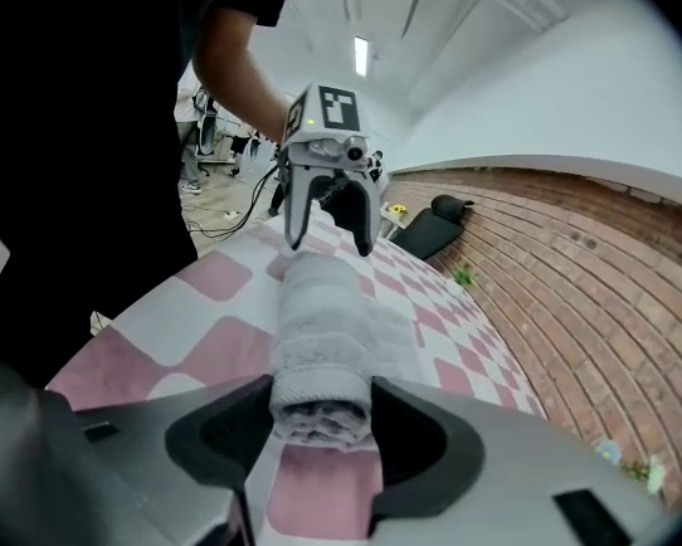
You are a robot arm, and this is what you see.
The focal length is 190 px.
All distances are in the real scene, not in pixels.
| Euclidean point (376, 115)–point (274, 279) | 4.7 m |
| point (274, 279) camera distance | 0.2 m |
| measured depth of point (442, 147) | 1.6 m |
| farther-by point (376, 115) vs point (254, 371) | 3.3 m |
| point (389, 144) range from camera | 3.7 m |
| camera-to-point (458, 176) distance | 1.4 m |
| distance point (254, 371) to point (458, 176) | 1.8 m |
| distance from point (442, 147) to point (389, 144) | 2.6 m |
